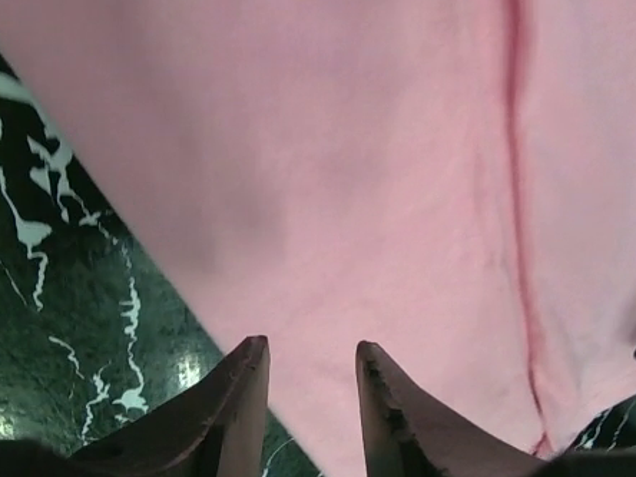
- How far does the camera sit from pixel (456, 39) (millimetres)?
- The camera is 175 mm from pixel (456, 39).
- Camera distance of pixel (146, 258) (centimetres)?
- The camera is 16.5 cm from pixel (146, 258).
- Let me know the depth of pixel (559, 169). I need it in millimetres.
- 217 mm or so.
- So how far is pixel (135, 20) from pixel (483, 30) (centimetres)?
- Roughly 10.4 cm in a straight line.
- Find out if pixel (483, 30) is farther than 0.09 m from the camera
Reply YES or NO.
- YES.
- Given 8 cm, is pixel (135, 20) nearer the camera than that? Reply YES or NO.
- NO.
